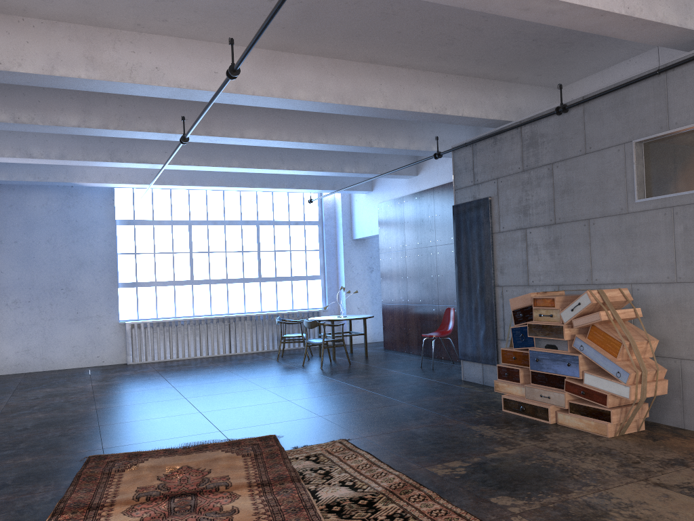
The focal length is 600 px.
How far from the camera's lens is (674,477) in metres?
4.20

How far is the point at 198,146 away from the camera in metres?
9.75

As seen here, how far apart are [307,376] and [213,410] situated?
100 inches

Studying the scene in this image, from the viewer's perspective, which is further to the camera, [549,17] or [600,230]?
[600,230]

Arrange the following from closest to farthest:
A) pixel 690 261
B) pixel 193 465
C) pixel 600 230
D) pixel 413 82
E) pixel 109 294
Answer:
1. pixel 193 465
2. pixel 690 261
3. pixel 600 230
4. pixel 413 82
5. pixel 109 294

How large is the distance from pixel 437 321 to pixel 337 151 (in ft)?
11.8

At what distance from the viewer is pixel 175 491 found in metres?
4.29

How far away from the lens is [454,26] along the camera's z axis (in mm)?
5970

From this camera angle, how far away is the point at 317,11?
5511 millimetres

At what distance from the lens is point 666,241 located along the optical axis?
5.57 metres

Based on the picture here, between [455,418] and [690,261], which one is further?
[455,418]

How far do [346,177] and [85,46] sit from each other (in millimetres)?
7774

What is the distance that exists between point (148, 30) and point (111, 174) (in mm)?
5868

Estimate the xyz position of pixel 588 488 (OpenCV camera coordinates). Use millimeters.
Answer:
(1469, 1455, 4076)

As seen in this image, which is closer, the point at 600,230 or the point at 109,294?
the point at 600,230

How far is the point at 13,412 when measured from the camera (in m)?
7.70

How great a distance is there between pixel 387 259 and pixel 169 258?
15.5 ft

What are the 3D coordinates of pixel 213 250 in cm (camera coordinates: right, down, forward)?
(-357, -51, 1344)

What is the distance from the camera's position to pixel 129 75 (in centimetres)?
574

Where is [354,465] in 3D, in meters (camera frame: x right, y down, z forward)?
(-0.14, 1.51, 4.75)

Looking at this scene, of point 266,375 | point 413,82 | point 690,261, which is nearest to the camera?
point 690,261

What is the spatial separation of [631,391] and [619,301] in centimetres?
87

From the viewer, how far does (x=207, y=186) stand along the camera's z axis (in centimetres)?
1177
